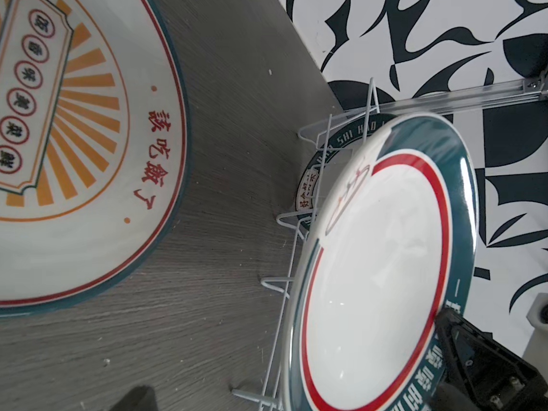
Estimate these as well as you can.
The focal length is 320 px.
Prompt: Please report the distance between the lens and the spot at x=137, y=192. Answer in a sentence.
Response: In this image, the depth of the spot at x=137, y=192 is roughly 22.1 cm.

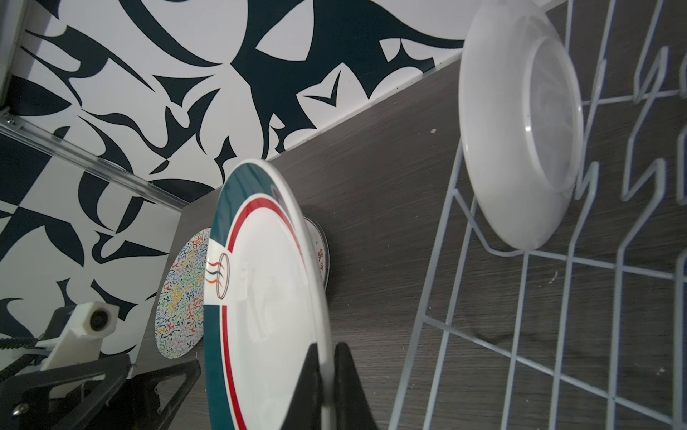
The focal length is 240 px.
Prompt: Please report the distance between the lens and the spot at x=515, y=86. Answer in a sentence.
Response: In this image, the depth of the spot at x=515, y=86 is roughly 14.2 cm.

